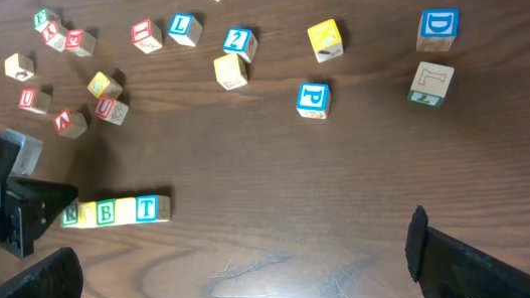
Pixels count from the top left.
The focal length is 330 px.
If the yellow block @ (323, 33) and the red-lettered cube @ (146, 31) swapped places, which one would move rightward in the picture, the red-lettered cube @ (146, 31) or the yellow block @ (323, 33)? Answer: the red-lettered cube
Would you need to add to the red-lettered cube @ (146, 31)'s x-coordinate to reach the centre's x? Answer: yes
